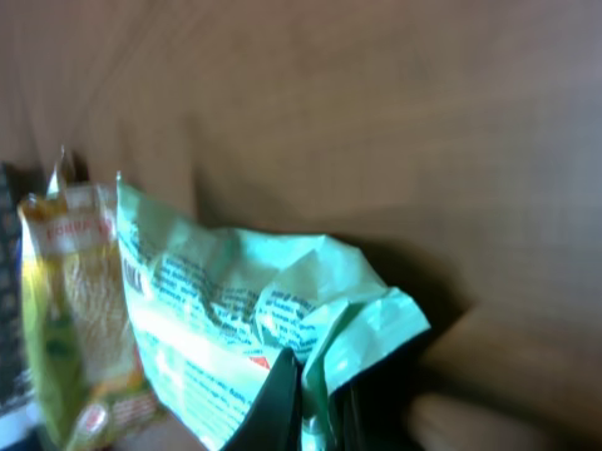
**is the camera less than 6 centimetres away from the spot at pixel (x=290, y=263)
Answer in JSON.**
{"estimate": false}

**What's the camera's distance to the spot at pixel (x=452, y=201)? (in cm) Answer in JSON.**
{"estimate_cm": 7.7}

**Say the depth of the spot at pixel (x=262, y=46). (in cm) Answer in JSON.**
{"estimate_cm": 11.6}

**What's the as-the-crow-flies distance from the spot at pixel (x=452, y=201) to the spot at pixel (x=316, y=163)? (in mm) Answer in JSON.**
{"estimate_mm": 41}

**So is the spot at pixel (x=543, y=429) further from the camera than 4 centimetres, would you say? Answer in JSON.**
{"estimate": true}

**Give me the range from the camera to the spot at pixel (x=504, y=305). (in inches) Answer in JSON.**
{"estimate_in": 2.8}

